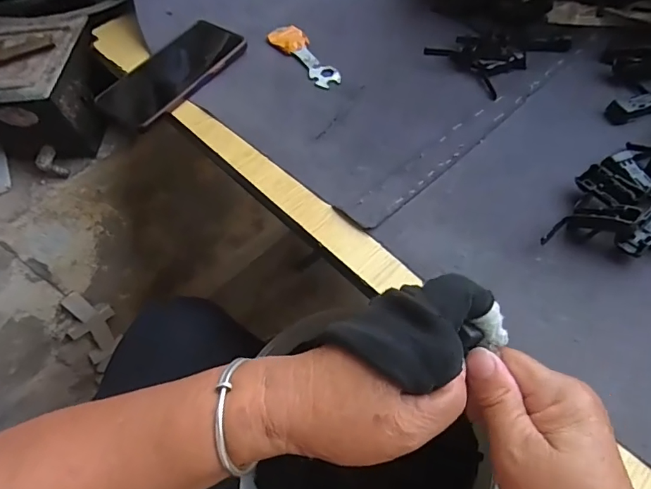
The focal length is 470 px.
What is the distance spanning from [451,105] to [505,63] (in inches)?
3.03

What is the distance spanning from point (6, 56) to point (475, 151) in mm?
527

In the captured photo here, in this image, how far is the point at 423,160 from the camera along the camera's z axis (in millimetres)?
417

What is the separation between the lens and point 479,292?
0.242 m

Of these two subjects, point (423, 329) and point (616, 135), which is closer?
point (423, 329)

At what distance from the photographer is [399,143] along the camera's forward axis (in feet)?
1.418

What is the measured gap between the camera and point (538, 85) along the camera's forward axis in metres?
0.463

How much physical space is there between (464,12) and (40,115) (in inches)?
19.62

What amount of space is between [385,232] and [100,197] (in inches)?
16.92

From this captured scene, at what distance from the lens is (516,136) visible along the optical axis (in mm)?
428

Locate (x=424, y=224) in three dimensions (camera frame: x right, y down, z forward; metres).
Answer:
(0.081, -0.016, 0.381)

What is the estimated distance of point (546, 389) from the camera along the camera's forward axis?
0.761 feet

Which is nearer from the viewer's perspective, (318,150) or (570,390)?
(570,390)

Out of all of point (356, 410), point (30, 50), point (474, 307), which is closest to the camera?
point (356, 410)

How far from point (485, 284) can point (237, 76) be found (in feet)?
1.115

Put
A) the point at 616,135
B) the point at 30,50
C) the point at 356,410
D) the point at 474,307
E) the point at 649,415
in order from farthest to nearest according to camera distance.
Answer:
1. the point at 30,50
2. the point at 616,135
3. the point at 649,415
4. the point at 474,307
5. the point at 356,410

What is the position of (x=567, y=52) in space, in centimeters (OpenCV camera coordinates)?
(25.1, -19.9, 48.6)

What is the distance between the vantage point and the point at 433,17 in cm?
54.0

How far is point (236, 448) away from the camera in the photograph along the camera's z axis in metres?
0.227

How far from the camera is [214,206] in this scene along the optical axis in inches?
29.50

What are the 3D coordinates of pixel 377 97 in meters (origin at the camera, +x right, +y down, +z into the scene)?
(0.052, -0.149, 0.472)

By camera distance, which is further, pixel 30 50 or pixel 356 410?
pixel 30 50

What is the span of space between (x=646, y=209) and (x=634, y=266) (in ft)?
0.139
